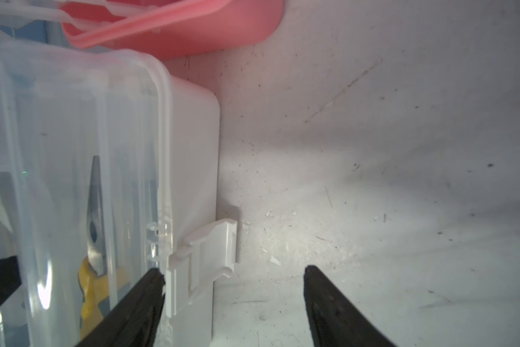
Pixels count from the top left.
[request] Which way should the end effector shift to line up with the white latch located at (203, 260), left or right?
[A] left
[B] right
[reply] A
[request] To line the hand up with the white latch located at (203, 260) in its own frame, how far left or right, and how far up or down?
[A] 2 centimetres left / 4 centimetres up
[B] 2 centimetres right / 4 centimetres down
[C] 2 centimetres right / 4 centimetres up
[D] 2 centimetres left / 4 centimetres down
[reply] D
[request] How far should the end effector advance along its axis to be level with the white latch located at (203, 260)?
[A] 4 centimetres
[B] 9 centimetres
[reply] A
